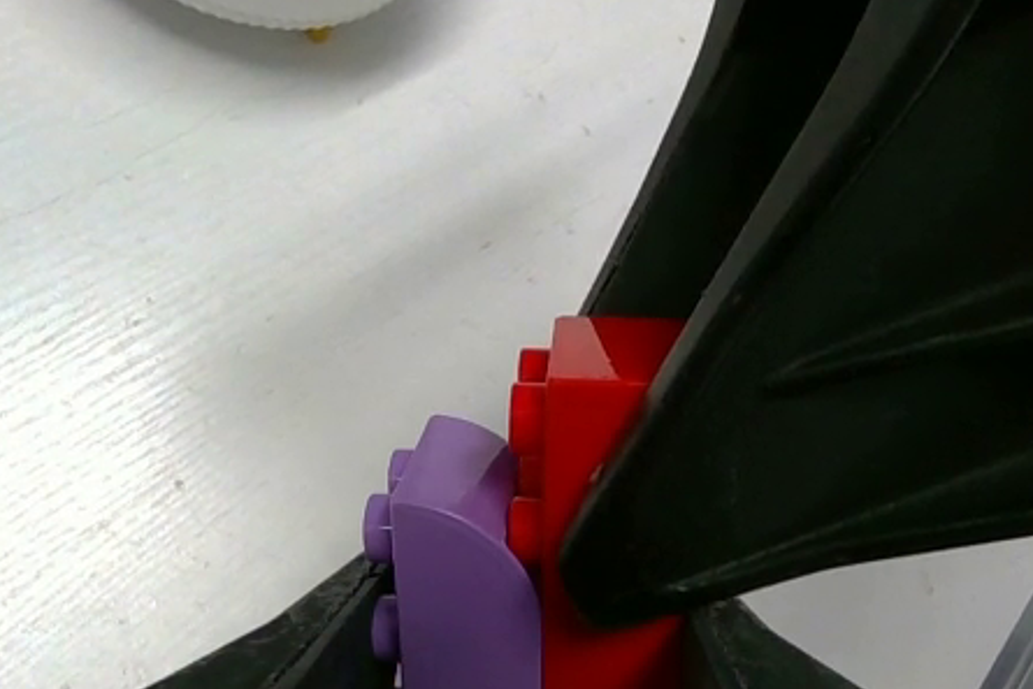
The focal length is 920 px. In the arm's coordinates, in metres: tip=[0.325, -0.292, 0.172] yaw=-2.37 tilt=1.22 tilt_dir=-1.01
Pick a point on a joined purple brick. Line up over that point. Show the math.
Joined purple brick: pixel (460, 687)
Going straight down, the gripper lands at: (532, 577)
Offset right in the picture ≈ -0.018 m
Offset up in the picture ≈ -0.019 m
Picture right, in the arm's axes = (cos(yaw), sin(yaw)) = (cos(-2.37), sin(-2.37)) = (-0.717, -0.697)
Picture up, in the arm's axes = (-sin(yaw), cos(yaw)) = (0.697, -0.717)
Move = offset right * picture right + offset up * picture up = -0.018 * (-0.717, -0.697) + (-0.019) * (0.697, -0.717) = (0.000, 0.026) m
New position = tip + move = (0.325, -0.292) + (0.000, 0.026) = (0.325, -0.266) m
Distance to move = sqrt(0.000^2 + 0.026^2) = 0.026 m
Lined up already (within 0.02 m)? 0.026 >= 0.02, so no
